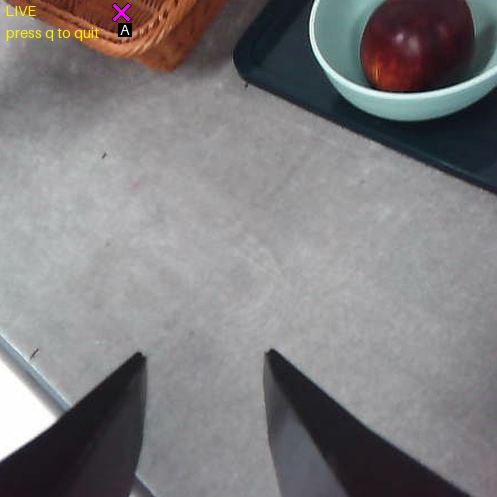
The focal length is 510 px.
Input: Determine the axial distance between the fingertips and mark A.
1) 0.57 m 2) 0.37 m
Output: 2
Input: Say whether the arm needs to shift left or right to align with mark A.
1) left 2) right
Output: 1
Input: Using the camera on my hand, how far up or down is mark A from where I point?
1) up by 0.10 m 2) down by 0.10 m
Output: 1
